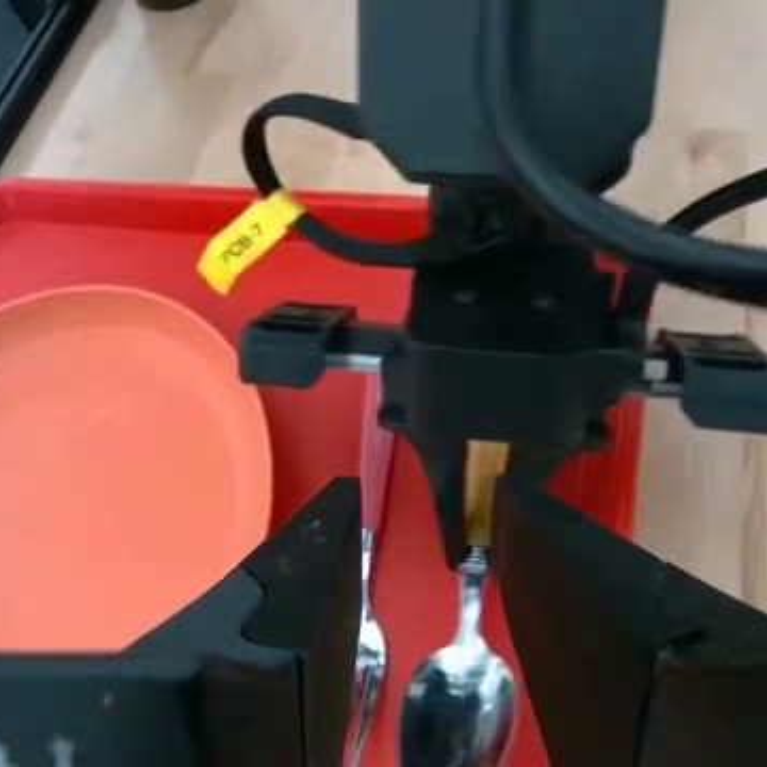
Fingertips: closer than 0.1 m to the plate at pixel column 41, row 499? Answer: no
Based on the wrist camera, what up or down move of the end effector aligns it with the spoon at pixel column 461, row 691? In metres, please. Answer: The TCP, moving up or down in the tool frame to center on the spoon at pixel column 461, row 691, needs to go 0.142 m down.
how far is the tray at pixel column 26, row 237 away from the gripper tips
In metres, please. Answer: From the fingertips, the distance to the tray at pixel column 26, row 237 comes to 0.437 m.
Sideways, where's the fork at pixel column 376, row 486 compared to the fingertips? In metres, please. Answer: In the left-right direction, the fork at pixel column 376, row 486 is displaced from the claw by 0.006 m left.
Is the spoon at pixel column 461, row 691 positioned to the left or right of the gripper in this frame? Answer: In this image, the spoon at pixel column 461, row 691 sits on the gripper's right.
Report the distance the fork at pixel column 376, row 486 lies ahead of the fingertips along the gripper's heading. In metres, please. Answer: The forward distance from the fingertips along the tool axis to the fork at pixel column 376, row 486 is 0.196 m.
